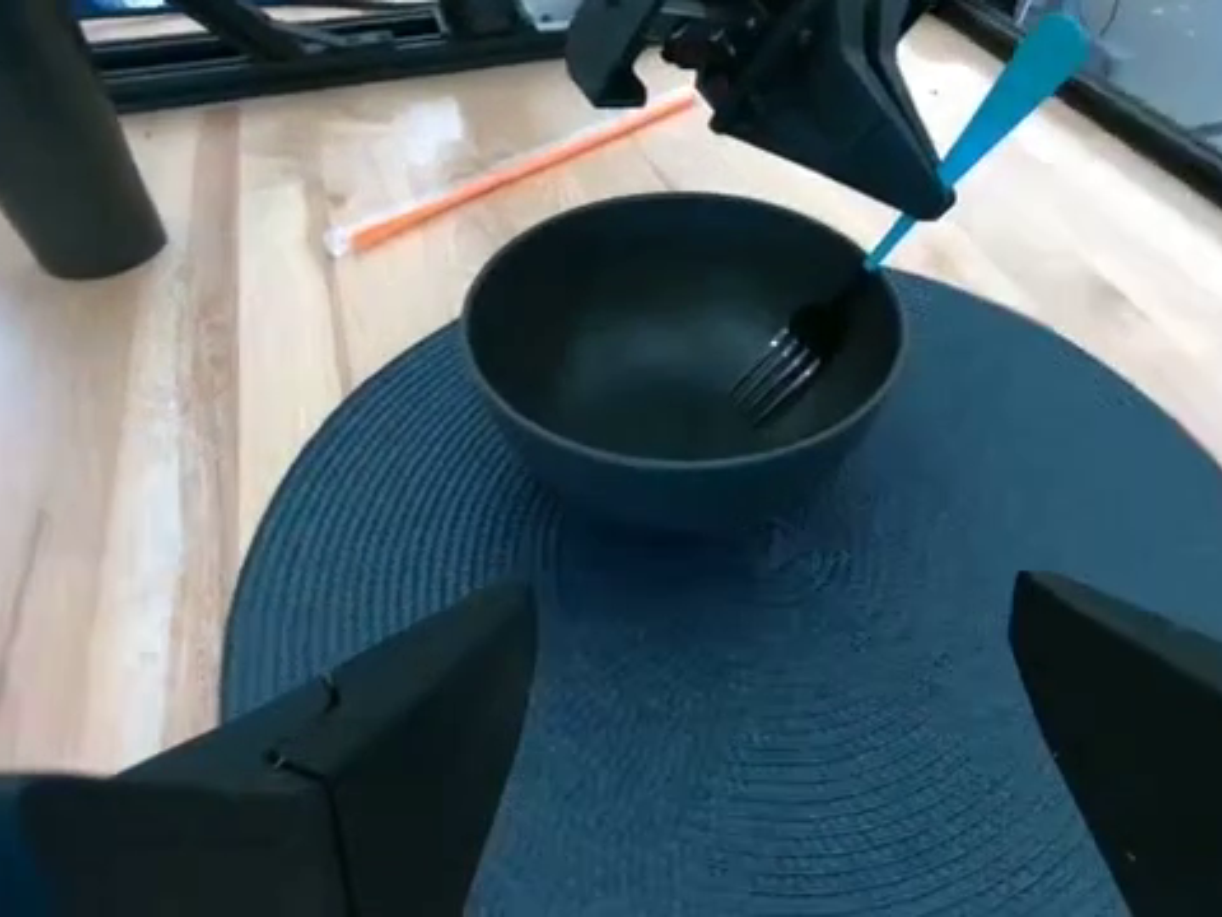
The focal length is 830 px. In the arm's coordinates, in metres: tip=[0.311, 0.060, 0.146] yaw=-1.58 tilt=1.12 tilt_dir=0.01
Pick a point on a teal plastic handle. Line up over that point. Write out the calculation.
Teal plastic handle: pixel (1011, 98)
Where the gripper would land: below the picture
Offset right in the picture ≈ 0.082 m
Offset up in the picture ≈ 0.181 m
Picture right, in the arm's axes = (cos(yaw), sin(yaw)) = (cos(-1.58), sin(-1.58)) = (-0.009, -1.000)
Picture up, in the arm's axes = (-sin(yaw), cos(yaw)) = (1.000, -0.009)
Move = offset right × picture right + offset up × picture up = 0.082 × (-0.009, -1.000) + 0.181 × (1.000, -0.009) = (0.180, -0.084) m
New position = tip + move = (0.311, 0.060) + (0.180, -0.084) = (0.491, -0.024) m
Length of the move = √(0.180² + (-0.084)²) = 0.199 m
Lined up to begin with (within 0.02 m)? 0.199 ≥ 0.02, so no
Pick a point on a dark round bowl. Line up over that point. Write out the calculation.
Dark round bowl: pixel (686, 357)
Where the gripper would land: below the picture
Offset right in the picture ≈ -0.018 m
Offset up in the picture ≈ 0.209 m
Picture right, in the arm's axes = (cos(yaw), sin(yaw)) = (cos(-1.58), sin(-1.58)) = (-0.009, -1.000)
Picture up, in the arm's axes = (-sin(yaw), cos(yaw)) = (1.000, -0.009)
Move = offset right × picture right + offset up × picture up = -0.018 × (-0.009, -1.000) + 0.209 × (1.000, -0.009) = (0.209, 0.016) m
New position = tip + move = (0.311, 0.060) + (0.209, 0.016) = (0.520, 0.076) m
Length of the move = √(0.209² + 0.016²) = 0.210 m
Lined up to begin with (within 0.02 m)? 0.210 ≥ 0.02, so no
